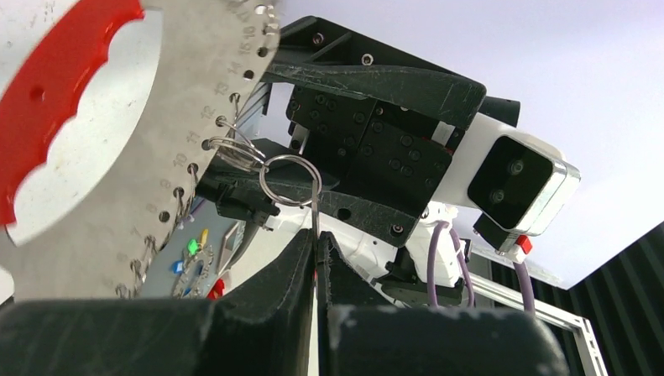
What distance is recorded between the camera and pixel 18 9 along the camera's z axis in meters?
0.227

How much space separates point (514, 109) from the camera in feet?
0.844

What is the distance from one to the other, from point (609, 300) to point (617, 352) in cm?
26.4

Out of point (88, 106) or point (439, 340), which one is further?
point (88, 106)

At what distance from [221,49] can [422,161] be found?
0.118 m

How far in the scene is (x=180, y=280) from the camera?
72.3 centimetres

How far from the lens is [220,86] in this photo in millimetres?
144

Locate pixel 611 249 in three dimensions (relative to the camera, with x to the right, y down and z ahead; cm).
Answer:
(61.6, 13.6, 79.3)

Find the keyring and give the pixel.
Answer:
[289, 179]

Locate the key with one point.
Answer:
(316, 209)

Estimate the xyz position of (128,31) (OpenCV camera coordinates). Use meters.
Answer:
(-0.183, -0.141, 0.325)

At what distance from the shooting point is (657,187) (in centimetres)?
68.3

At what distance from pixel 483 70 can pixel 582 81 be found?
161 millimetres

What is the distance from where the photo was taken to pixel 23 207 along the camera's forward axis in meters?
0.286

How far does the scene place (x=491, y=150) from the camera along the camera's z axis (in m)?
0.200

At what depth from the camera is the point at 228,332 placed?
42mm

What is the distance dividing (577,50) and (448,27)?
21.0 centimetres

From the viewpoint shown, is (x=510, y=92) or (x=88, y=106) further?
(x=510, y=92)

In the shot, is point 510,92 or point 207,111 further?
point 510,92
